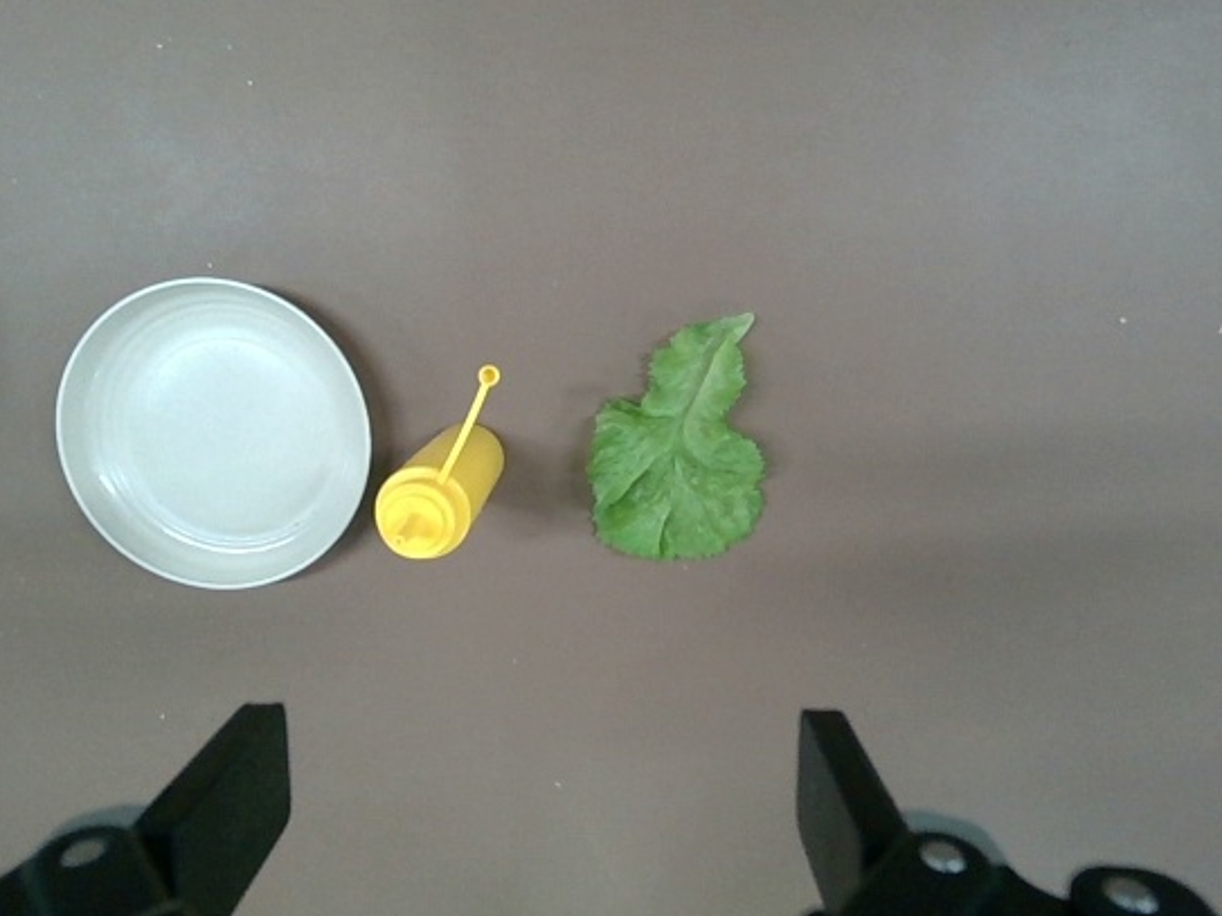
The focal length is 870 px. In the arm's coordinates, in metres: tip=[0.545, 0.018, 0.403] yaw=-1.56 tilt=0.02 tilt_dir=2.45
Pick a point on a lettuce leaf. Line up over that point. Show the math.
Lettuce leaf: at (676, 478)
Spot straight below the gripper: (593, 424)
Gap right in the image ≈ 0.053 m
Gap up in the image ≈ -0.033 m
Image right, in the arm's axes = (cos(yaw), sin(yaw)) = (cos(-1.56), sin(-1.56)) = (0.011, -1.000)
Image up, in the arm's axes = (-sin(yaw), cos(yaw)) = (1.000, 0.011)
Move = gap right · image right + gap up · image up = 0.053 · (0.011, -1.000) + (-0.033) · (1.000, 0.011) = (-0.032, -0.053) m
Target = tip + move = (0.545, 0.018) + (-0.032, -0.053) = (0.513, -0.035) m
Distance to move = √((-0.032)² + (-0.053)²) = 0.062 m
Lined up before the move (within 0.02 m)? 0.062 ≥ 0.02, so no
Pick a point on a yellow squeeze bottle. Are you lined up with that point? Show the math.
Yellow squeeze bottle: at (430, 500)
Spot straight below the gripper: (593, 424)
Gap right in the image ≈ -0.074 m
Gap up in the image ≈ -0.014 m
Image right, in the arm's axes = (cos(yaw), sin(yaw)) = (cos(-1.56), sin(-1.56)) = (0.011, -1.000)
Image up, in the arm's axes = (-sin(yaw), cos(yaw)) = (1.000, 0.011)
Move = gap right · image right + gap up · image up = -0.074 · (0.011, -1.000) + (-0.014) · (1.000, 0.011) = (-0.015, 0.074) m
Target = tip + move = (0.545, 0.018) + (-0.015, 0.074) = (0.530, 0.092) m
Distance to move = √((-0.015)² + 0.074²) = 0.076 m
Lined up (within 0.02 m)? 0.076 ≥ 0.02, so no
